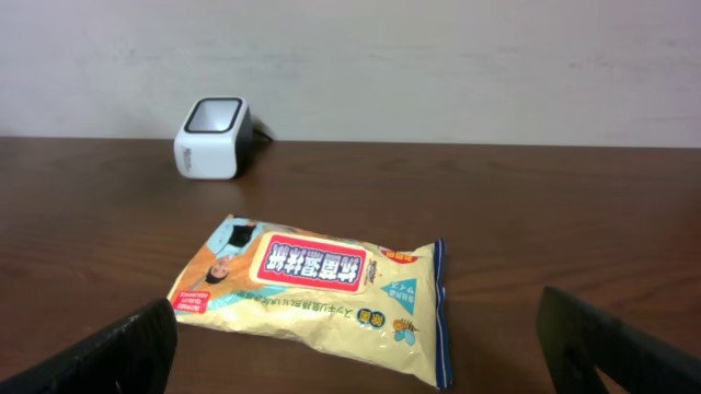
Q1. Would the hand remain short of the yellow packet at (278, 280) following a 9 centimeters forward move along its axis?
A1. yes

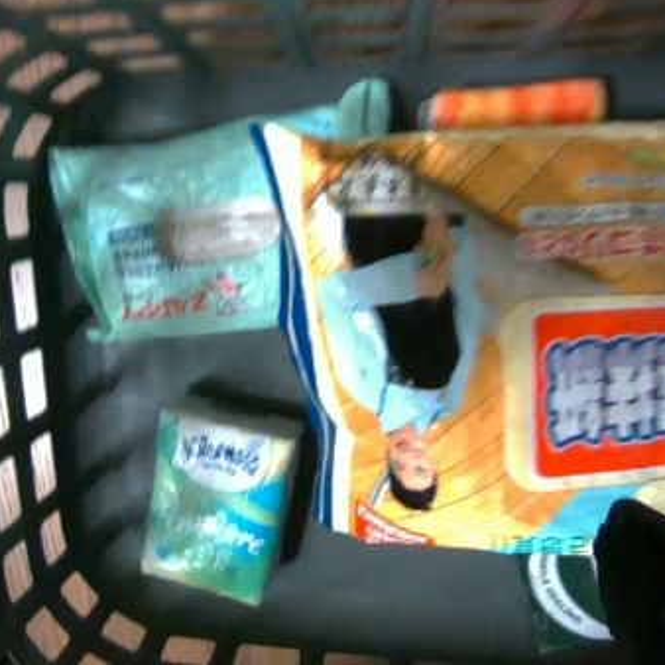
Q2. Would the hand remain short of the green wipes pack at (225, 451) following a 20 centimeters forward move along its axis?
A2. no

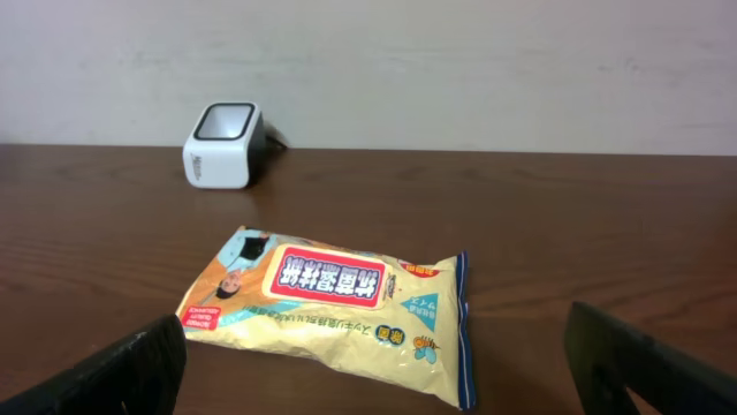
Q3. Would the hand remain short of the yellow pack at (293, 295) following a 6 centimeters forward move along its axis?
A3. yes

